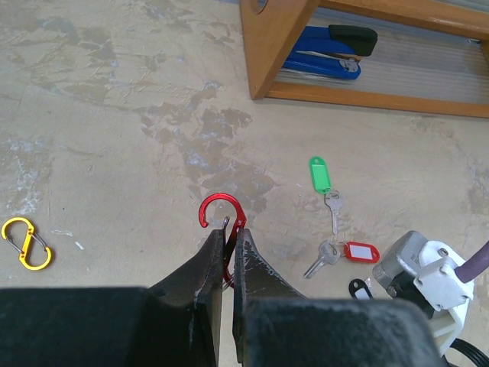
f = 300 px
The estimated distance from the red-tagged key seen at (357,251) to the red clip seen at (240,222) is 24 cm.
The red-tagged key seen at (357,251) and the red clip seen at (240,222) differ in depth, and the closer of them is the red clip.
From the image, the width of the red-tagged key seen at (357,251) is estimated at 2 cm.
